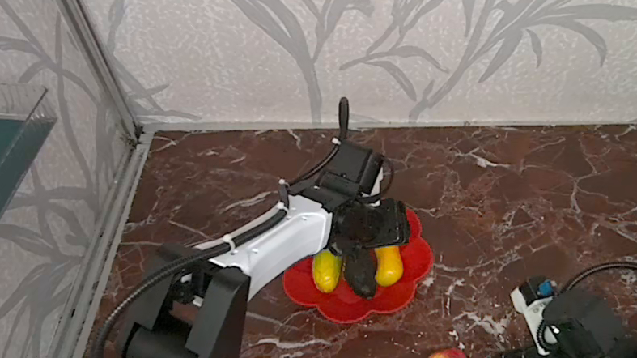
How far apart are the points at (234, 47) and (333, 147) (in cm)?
45.0
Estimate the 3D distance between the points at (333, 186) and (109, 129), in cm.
66.2
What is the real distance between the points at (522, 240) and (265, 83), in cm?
59.0
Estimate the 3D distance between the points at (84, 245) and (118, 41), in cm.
38.2
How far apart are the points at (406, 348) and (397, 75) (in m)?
0.54
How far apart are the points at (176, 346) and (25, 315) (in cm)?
56.7
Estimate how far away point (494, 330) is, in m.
0.95
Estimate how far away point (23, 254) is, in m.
0.93
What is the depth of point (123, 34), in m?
1.10
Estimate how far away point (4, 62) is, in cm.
88.5
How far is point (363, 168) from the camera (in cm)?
78.5
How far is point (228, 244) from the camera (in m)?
0.56
